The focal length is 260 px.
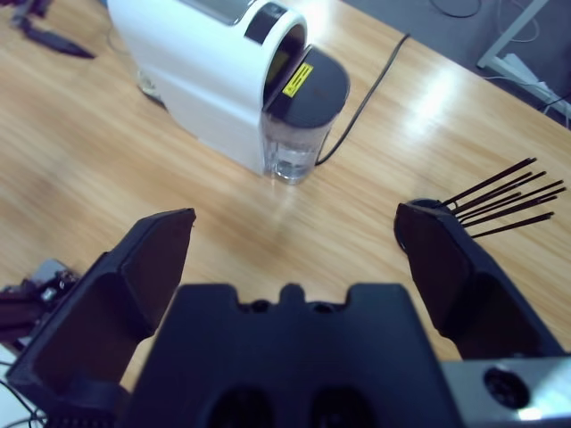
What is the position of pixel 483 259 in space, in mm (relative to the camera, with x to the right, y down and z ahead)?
(56, 10, 78)

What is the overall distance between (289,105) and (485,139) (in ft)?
1.384

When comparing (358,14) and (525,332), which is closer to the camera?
(525,332)

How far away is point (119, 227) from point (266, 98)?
0.978 feet

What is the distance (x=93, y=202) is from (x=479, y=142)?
0.671m

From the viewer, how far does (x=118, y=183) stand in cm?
41.7

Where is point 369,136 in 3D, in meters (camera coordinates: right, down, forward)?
(0.138, -0.159, 0.474)

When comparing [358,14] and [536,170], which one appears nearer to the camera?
[536,170]

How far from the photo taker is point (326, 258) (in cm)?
41.7

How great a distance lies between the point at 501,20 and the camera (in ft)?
5.352

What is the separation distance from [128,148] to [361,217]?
15.73 inches

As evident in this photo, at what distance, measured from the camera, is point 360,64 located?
0.509 meters

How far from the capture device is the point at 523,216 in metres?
0.463

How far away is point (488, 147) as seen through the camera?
0.488 meters

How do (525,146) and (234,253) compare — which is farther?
(525,146)

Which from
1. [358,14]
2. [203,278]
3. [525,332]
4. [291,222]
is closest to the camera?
[525,332]

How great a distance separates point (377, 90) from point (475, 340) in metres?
0.520

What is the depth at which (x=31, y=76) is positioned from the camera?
1.472 ft

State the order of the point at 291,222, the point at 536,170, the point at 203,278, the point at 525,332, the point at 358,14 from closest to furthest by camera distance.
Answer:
the point at 525,332
the point at 203,278
the point at 291,222
the point at 536,170
the point at 358,14

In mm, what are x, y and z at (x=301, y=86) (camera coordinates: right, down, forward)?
(9, -152, 289)

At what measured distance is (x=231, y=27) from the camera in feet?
0.782

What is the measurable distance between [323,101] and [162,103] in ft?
0.980

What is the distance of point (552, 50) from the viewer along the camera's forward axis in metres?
1.627
